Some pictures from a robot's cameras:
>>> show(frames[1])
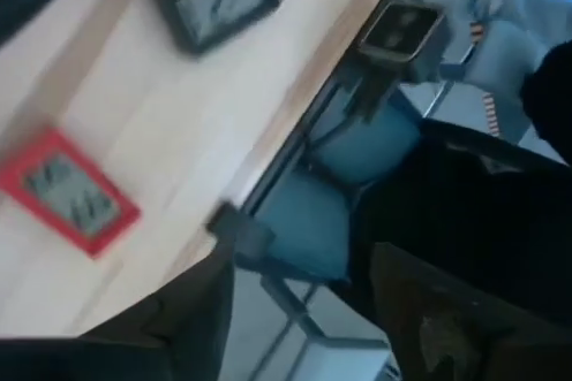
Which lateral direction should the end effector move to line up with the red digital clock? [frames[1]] left
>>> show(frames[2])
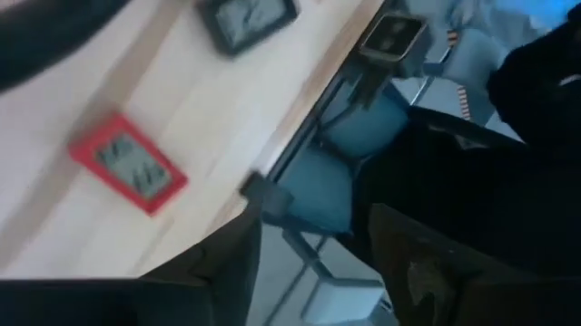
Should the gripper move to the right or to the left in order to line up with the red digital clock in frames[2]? left
